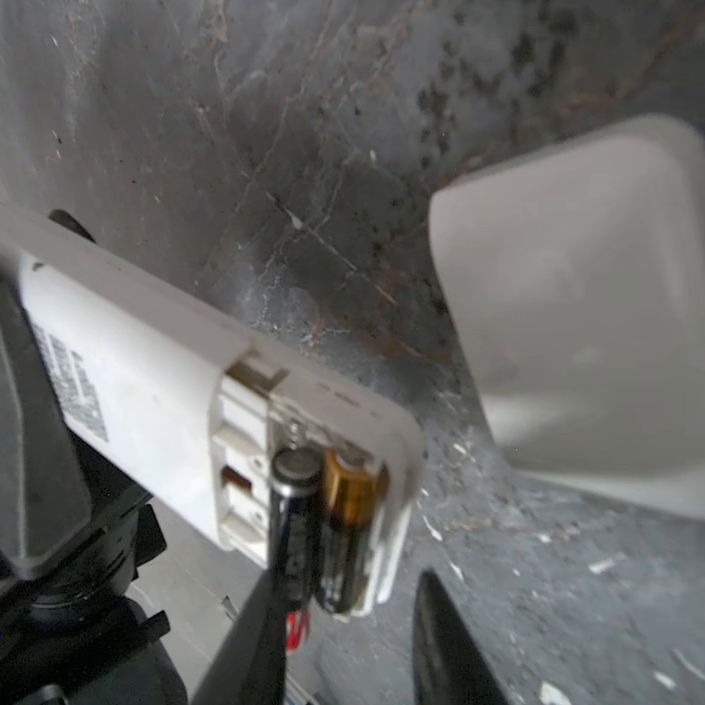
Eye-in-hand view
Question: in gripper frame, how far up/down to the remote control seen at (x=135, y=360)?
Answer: Shift 1.5 in up.

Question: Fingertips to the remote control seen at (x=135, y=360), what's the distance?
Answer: 2.3 in in a straight line.

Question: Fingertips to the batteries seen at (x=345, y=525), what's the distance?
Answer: 0.8 in in a straight line.

